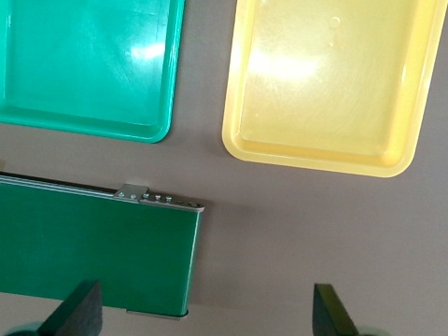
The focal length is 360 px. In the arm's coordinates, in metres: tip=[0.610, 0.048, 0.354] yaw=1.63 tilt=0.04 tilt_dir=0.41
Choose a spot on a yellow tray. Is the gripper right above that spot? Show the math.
Yellow tray: pixel (339, 22)
Spot straight below the gripper: (221, 163)
Error right in the picture ≈ 0.164 m
Error up in the picture ≈ 0.190 m
Picture right, in the arm's axes = (cos(yaw), sin(yaw)) = (cos(1.63), sin(1.63)) = (-0.059, 0.998)
Picture up, in the arm's axes = (-sin(yaw), cos(yaw)) = (-0.998, -0.059)
Move = error right · picture right + error up · picture up = 0.164 · (-0.059, 0.998) + 0.190 · (-0.998, -0.059) = (-0.199, 0.152) m
Goal = tip + move = (0.610, 0.048) + (-0.199, 0.152) = (0.411, 0.200) m
Distance to move = √((-0.199)² + 0.152²) = 0.250 m
Lined up (within 0.02 m)? 0.250 ≥ 0.02, so no
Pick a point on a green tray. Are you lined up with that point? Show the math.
Green tray: pixel (81, 14)
Spot straight below the gripper: (221, 163)
Error right in the picture ≈ -0.180 m
Error up in the picture ≈ 0.205 m
Picture right, in the arm's axes = (cos(yaw), sin(yaw)) = (cos(1.63), sin(1.63)) = (-0.059, 0.998)
Picture up, in the arm's axes = (-sin(yaw), cos(yaw)) = (-0.998, -0.059)
Move = error right · picture right + error up · picture up = -0.180 · (-0.059, 0.998) + 0.205 · (-0.998, -0.059) = (-0.194, -0.192) m
Goal = tip + move = (0.610, 0.048) + (-0.194, -0.192) = (0.416, -0.144) m
Distance to move = √((-0.194)² + (-0.192)²) = 0.273 m
Lined up (within 0.02 m)? 0.273 ≥ 0.02, so no
